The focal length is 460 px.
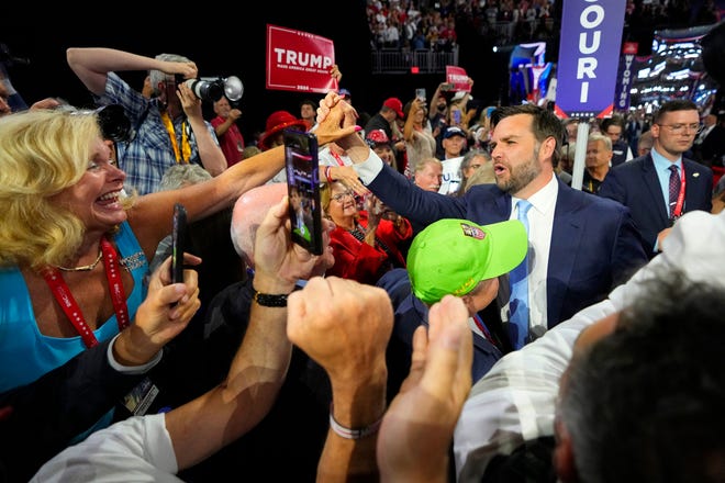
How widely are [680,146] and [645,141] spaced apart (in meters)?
2.65

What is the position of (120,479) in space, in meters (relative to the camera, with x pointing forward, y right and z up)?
(0.81, -0.42, -0.41)

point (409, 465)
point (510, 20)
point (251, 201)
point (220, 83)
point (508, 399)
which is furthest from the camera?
point (510, 20)

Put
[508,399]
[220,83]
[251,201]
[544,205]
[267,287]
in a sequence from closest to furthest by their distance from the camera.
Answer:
[508,399], [267,287], [251,201], [544,205], [220,83]

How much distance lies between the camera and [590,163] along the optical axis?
4.45 m

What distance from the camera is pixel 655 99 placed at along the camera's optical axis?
10328 mm

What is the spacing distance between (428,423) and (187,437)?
2.35 feet

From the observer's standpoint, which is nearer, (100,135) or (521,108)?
(100,135)

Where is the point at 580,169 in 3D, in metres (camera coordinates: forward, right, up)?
(2.88, 1.35, 0.45)

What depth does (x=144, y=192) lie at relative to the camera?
2.96 m

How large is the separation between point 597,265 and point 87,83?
9.59ft

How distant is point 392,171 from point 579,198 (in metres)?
0.89

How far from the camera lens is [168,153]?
3062mm

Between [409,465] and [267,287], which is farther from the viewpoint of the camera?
[267,287]

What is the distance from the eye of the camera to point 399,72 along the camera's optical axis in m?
15.3

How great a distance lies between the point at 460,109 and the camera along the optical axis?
8.94 metres

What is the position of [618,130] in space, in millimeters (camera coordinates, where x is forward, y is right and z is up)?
(5977, 3302, 1435)

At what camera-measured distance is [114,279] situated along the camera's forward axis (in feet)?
4.88

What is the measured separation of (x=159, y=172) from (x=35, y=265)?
6.01 ft

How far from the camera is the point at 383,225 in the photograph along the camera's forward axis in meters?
3.06

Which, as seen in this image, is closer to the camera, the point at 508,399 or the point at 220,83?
the point at 508,399

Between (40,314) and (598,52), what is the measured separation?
298cm

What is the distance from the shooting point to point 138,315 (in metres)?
1.11
